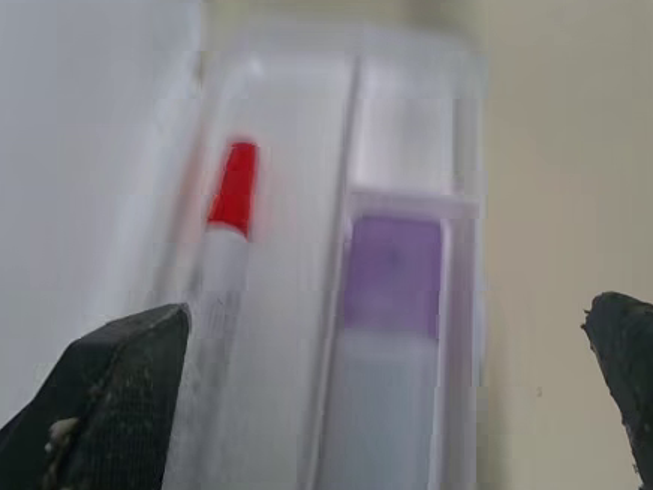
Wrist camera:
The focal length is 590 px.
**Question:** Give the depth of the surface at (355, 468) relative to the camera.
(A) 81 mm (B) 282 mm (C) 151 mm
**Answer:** (C) 151 mm

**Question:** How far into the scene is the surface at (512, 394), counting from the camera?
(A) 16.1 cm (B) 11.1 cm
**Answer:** (A) 16.1 cm

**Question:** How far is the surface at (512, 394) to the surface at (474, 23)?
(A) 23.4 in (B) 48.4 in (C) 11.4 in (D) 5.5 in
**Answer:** (D) 5.5 in

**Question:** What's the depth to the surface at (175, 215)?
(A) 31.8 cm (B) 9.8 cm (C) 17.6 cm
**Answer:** (C) 17.6 cm

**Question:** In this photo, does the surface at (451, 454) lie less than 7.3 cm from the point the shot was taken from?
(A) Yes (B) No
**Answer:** (B) No

